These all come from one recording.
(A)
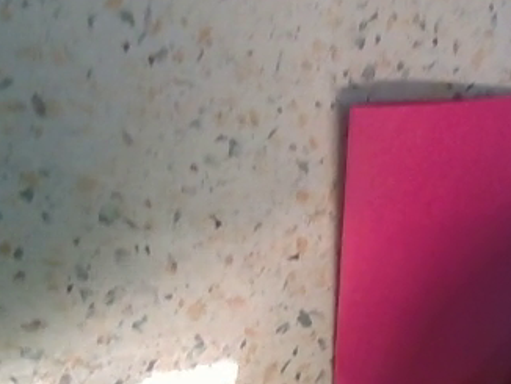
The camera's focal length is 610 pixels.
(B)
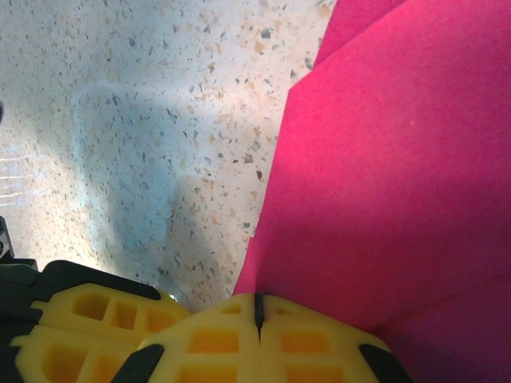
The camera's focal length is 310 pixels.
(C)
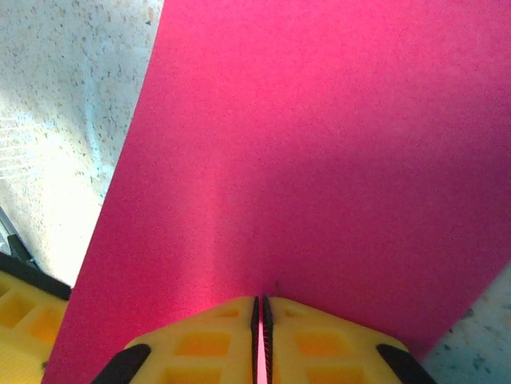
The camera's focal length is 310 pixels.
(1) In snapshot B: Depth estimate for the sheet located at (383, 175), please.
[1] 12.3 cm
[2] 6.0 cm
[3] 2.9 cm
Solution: 2
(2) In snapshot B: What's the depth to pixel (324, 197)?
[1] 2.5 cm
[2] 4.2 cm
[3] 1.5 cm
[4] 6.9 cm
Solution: 4
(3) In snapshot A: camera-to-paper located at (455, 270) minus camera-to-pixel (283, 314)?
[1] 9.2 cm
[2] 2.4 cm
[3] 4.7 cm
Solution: 2
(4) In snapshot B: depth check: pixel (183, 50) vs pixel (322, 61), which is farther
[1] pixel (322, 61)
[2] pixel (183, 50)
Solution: 2
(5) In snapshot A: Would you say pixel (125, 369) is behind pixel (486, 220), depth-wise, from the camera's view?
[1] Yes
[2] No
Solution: 2
